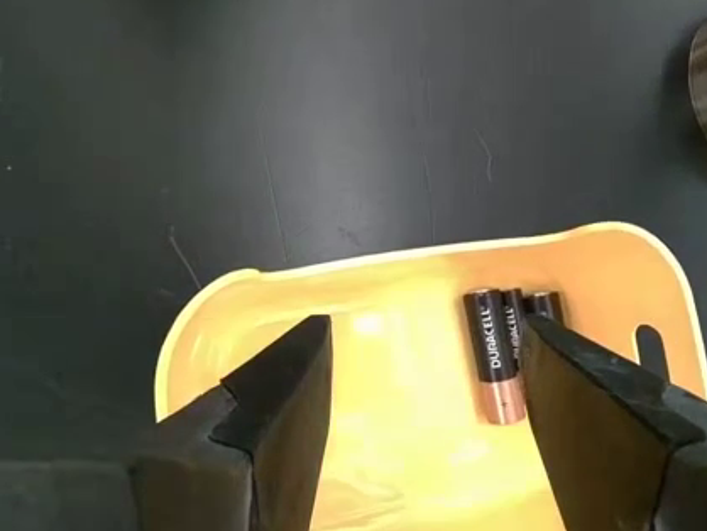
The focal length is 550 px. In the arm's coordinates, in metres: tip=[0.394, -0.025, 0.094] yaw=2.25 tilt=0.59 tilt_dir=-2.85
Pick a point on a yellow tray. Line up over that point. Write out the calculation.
Yellow tray: pixel (433, 481)
Going straight down, the gripper lands at: (328, 342)
Error right in the image ~ 0.039 m
Error up in the image ~ -0.050 m
Image right, in the arm's axes = (cos(yaw), sin(yaw)) = (cos(2.25), sin(2.25)) = (-0.628, 0.778)
Image up, in the arm's axes = (-sin(yaw), cos(yaw)) = (-0.778, -0.628)
Move = error right * image right + error up * image up = 0.039 * (-0.628, 0.778) + (-0.050) * (-0.778, -0.628) = (0.014, 0.062) m
New position = tip + move = (0.394, -0.025) + (0.014, 0.062) = (0.408, 0.037) m
Length of the move = sqrt(0.014**2 + 0.062**2) = 0.064 m
Lined up to begin with (within 0.02 m)? 0.064 >= 0.02, so no
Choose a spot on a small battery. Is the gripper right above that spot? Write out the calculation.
Small battery: pixel (511, 295)
Going straight down, the gripper lands at: (328, 342)
Error right in the image ~ 0.064 m
Error up in the image ~ 0.018 m
Image right, in the arm's axes = (cos(yaw), sin(yaw)) = (cos(2.25), sin(2.25)) = (-0.628, 0.778)
Image up, in the arm's axes = (-sin(yaw), cos(yaw)) = (-0.778, -0.628)
Move = error right * image right + error up * image up = 0.064 * (-0.628, 0.778) + 0.018 * (-0.778, -0.628) = (-0.054, 0.038) m
New position = tip + move = (0.394, -0.025) + (-0.054, 0.038) = (0.340, 0.013) m
Length of the move = sqrt((-0.054)**2 + 0.038**2) = 0.066 m
Lined up (within 0.02 m)? 0.066 >= 0.02, so no
